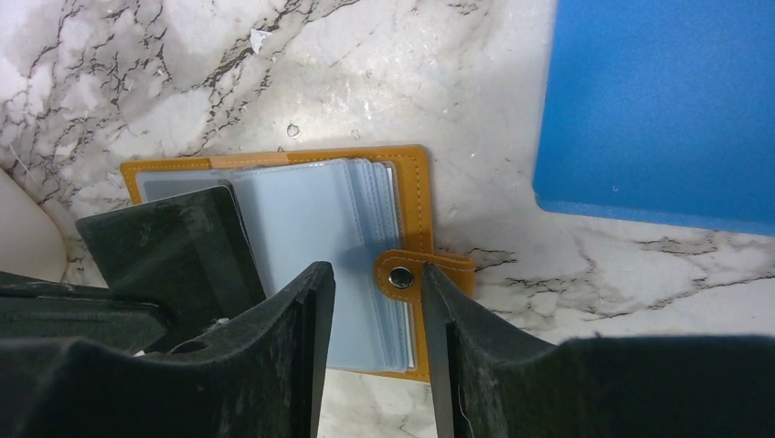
Q: Is the card holder at (405, 159) less than 9.7 cm away from the gripper tips or not? Return a boolean.
A: True
